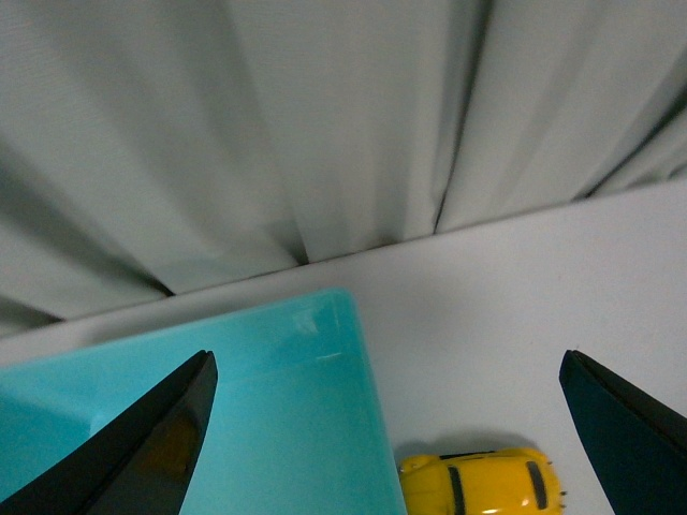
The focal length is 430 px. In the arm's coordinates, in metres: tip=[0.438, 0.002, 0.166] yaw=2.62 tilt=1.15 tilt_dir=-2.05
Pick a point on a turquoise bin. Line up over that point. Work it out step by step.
Turquoise bin: pixel (296, 444)
Spot straight below the gripper: (379, 472)
Gap right in the image ≈ -0.059 m
Gap up in the image ≈ 0.035 m
Image right, in the arm's axes = (cos(yaw), sin(yaw)) = (cos(2.62), sin(2.62)) = (-0.867, 0.498)
Image up, in the arm's axes = (-sin(yaw), cos(yaw)) = (-0.498, -0.867)
Move = gap right × image right + gap up × image up = -0.059 × (-0.867, 0.498) + 0.035 × (-0.498, -0.867) = (0.034, -0.060) m
Target = tip + move = (0.438, 0.002) + (0.034, -0.060) = (0.472, -0.058) m
Distance to move = √(0.034² + (-0.060)²) = 0.069 m
Lined up to begin with (within 0.02 m)? 0.069 ≥ 0.02, so no
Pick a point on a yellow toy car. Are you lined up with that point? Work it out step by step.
Yellow toy car: pixel (507, 482)
Spot straight below the gripper: (379, 472)
Gap right in the image ≈ 0.080 m
Gap up in the image ≈ 0.003 m
Image right, in the arm's axes = (cos(yaw), sin(yaw)) = (cos(2.62), sin(2.62)) = (-0.867, 0.498)
Image up, in the arm's axes = (-sin(yaw), cos(yaw)) = (-0.498, -0.867)
Move = gap right × image right + gap up × image up = 0.080 × (-0.867, 0.498) + 0.003 × (-0.498, -0.867) = (-0.071, 0.037) m
Target = tip + move = (0.438, 0.002) + (-0.071, 0.037) = (0.367, 0.039) m
Distance to move = √((-0.071)² + 0.037²) = 0.080 m
Lined up (within 0.02 m)? 0.080 ≥ 0.02, so no
